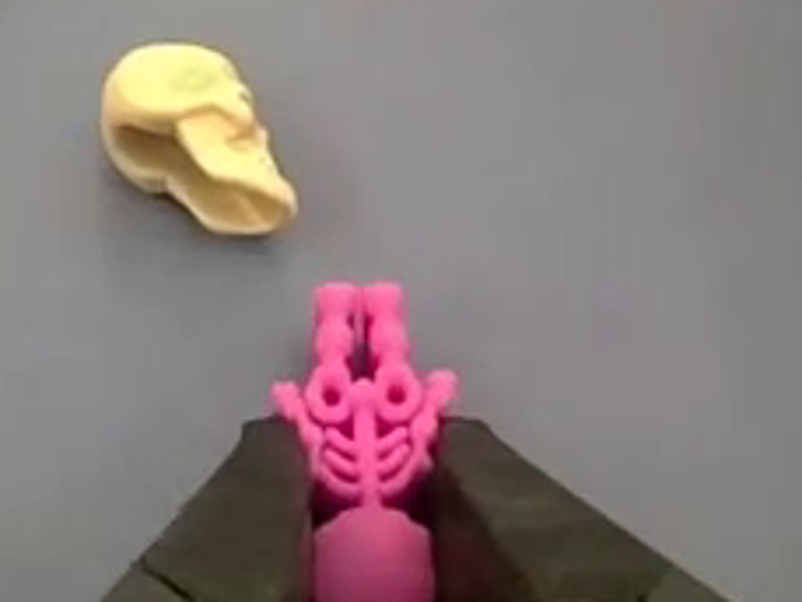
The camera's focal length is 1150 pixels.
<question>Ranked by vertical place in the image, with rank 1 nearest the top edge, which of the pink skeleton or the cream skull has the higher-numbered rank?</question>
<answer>the pink skeleton</answer>
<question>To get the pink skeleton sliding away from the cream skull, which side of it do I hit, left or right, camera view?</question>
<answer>left</answer>
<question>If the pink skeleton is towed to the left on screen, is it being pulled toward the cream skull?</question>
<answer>yes</answer>
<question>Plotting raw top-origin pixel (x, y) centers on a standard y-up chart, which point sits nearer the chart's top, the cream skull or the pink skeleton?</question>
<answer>the pink skeleton</answer>
